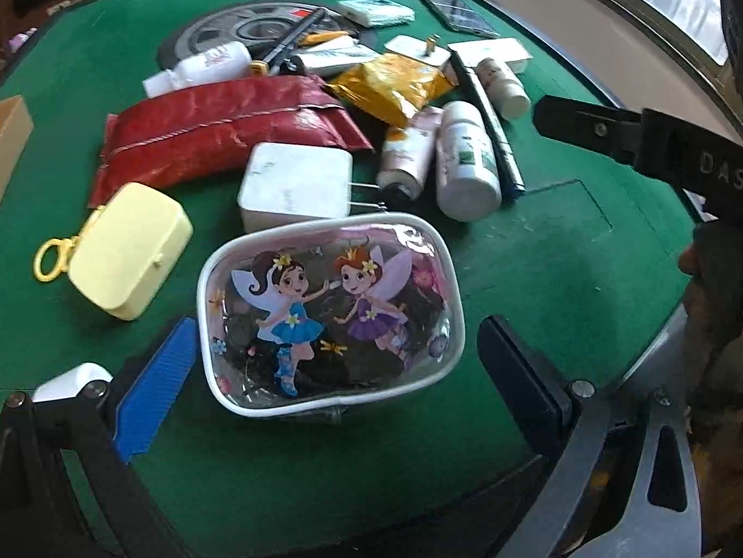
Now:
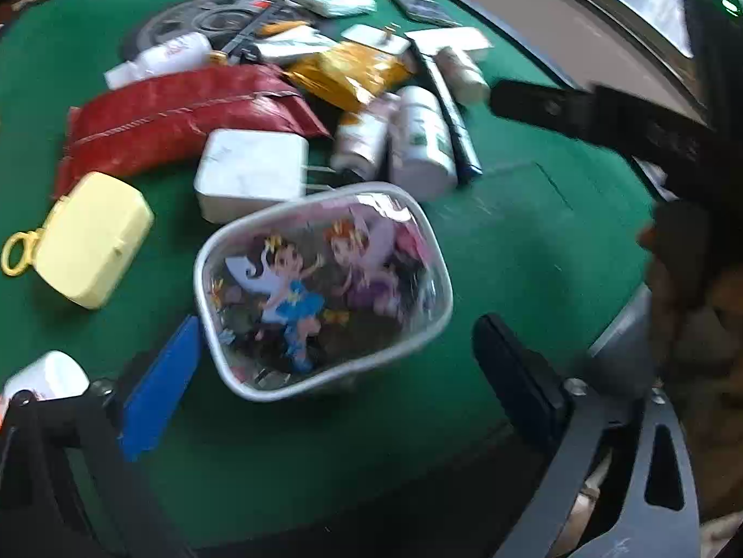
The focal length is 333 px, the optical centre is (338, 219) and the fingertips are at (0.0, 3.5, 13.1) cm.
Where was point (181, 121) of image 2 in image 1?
[223, 132]
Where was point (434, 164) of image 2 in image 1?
[480, 182]
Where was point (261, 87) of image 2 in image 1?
[305, 99]
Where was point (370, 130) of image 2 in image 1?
[416, 145]
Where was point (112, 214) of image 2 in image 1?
[151, 226]
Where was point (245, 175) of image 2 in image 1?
[289, 191]
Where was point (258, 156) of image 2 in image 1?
[302, 171]
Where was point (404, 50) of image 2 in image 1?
[446, 61]
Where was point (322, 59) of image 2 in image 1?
[365, 70]
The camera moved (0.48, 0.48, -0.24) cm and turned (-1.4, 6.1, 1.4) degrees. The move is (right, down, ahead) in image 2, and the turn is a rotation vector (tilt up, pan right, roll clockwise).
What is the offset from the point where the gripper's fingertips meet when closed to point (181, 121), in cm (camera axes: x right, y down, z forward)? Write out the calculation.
Same point in image 1: (223, 132)
Lens distortion: too large to triangulate
Depth ≈ 16.6 cm
Right of the camera ≈ -8.8 cm
Down from the camera ≈ -5.5 cm
Offset = (right, down, depth) - fingertips = (-8.8, -5.5, 16.6) - (0.0, 3.5, 13.1) = (-8.8, -9.0, 3.5) cm
Between the fingers? no
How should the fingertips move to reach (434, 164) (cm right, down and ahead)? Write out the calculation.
Same point in image 1: (480, 182)
Lens distortion: small
Corrected for the turn = (480, 182) rotated by (1.4, -6.1, -1.4) degrees = (439, 172)
Disparity in y = 172 - 164 = 8 px, too small to triangulate
Depth ≈ 17.0 cm
Right of the camera ≈ 5.1 cm
Down from the camera ≈ -3.0 cm
Offset = (right, down, depth) - fingertips = (5.1, -3.0, 17.0) - (0.0, 3.5, 13.1) = (5.1, -6.5, 3.9) cm
Between the fingers? no
